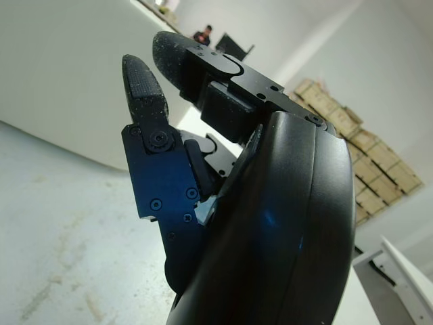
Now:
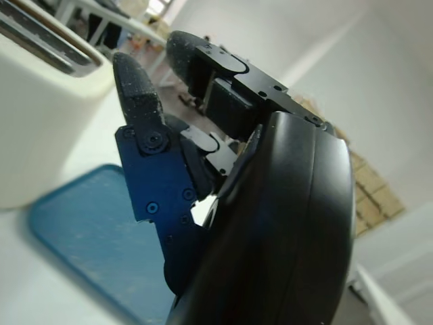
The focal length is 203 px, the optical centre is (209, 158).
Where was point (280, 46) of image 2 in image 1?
[282, 31]
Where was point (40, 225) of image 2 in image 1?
hidden
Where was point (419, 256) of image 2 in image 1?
out of view
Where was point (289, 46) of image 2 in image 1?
[291, 30]
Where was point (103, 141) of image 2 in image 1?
hidden
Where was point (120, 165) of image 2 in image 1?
hidden
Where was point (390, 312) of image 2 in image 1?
[419, 280]
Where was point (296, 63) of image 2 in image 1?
[300, 47]
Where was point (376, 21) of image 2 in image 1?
out of view
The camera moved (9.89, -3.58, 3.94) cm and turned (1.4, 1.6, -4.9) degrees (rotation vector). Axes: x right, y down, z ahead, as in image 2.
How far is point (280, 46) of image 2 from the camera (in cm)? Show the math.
Same point in image 1: (282, 31)
Lens distortion: small
Without the rotation = (282, 31) rotated by (-1.4, -1.6, 4.9) degrees = (285, 45)
Disparity in x = 285 - 280 = 5 px, too small to triangulate
Estimated depth ≈ 325.8 cm
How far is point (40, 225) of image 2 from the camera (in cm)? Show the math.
Same point in image 1: hidden, so can't triangulate
Estimated depth ≈ 22.5 cm
